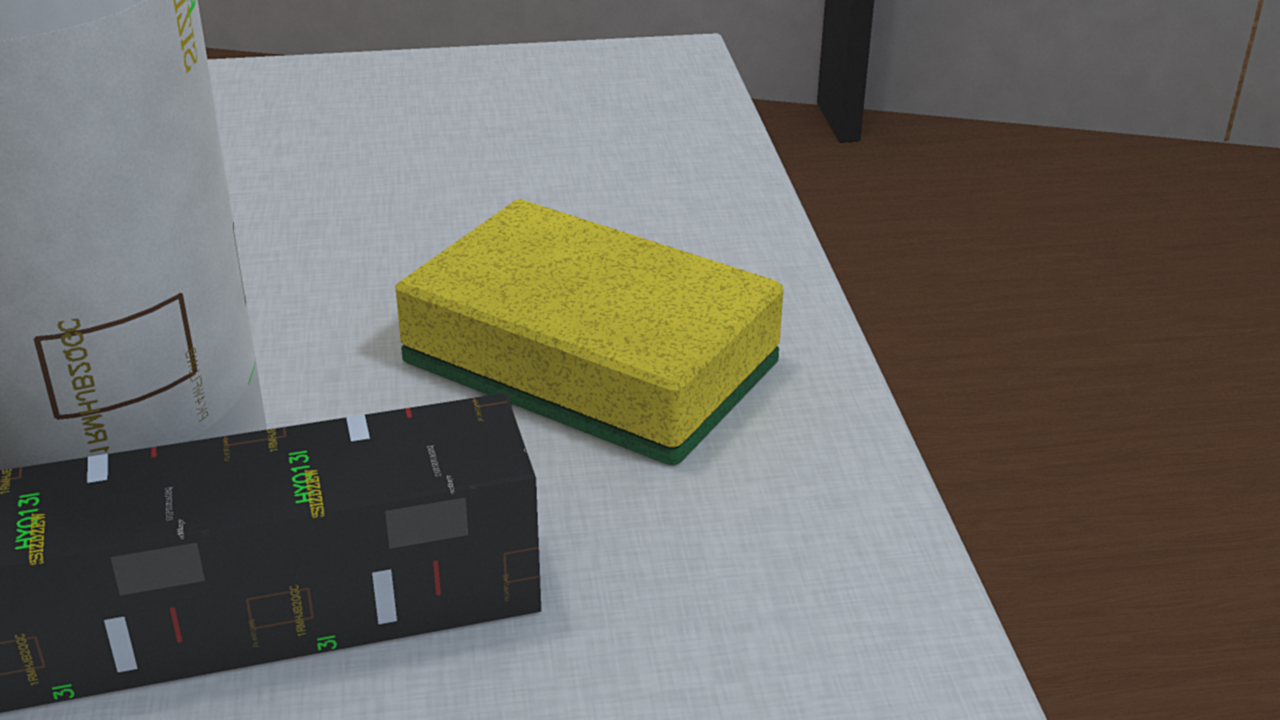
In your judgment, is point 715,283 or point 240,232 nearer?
point 715,283

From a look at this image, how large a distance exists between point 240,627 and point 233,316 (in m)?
0.081

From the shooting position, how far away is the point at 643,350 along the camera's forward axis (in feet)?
1.478

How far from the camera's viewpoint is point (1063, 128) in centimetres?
259.3

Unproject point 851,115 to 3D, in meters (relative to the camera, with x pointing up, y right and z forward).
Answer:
(0.398, 0.345, 2.512)

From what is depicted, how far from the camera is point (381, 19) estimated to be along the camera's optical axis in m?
2.737

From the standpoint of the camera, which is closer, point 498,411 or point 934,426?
point 498,411

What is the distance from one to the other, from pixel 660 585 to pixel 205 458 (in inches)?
4.83

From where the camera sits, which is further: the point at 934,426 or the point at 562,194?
the point at 934,426

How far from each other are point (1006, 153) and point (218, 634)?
2287mm

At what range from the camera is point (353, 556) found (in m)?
0.375

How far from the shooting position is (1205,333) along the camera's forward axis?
208.6 cm

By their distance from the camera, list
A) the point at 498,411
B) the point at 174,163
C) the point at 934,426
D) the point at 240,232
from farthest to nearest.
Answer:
the point at 934,426
the point at 240,232
the point at 498,411
the point at 174,163

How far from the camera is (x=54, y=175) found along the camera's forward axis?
0.341 meters

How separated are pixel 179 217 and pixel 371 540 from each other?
3.55 inches

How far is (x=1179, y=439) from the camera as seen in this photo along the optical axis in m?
1.892

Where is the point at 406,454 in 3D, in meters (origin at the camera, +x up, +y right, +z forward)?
(-0.023, -0.058, 0.383)

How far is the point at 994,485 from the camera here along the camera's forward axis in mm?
1817

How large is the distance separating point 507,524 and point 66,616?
10.6 centimetres

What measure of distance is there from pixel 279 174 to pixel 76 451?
0.240 m

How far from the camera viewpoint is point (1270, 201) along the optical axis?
7.842 ft

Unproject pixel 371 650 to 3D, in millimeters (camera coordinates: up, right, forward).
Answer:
(-74, -68, 392)

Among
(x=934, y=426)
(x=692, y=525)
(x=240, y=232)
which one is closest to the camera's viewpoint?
(x=692, y=525)
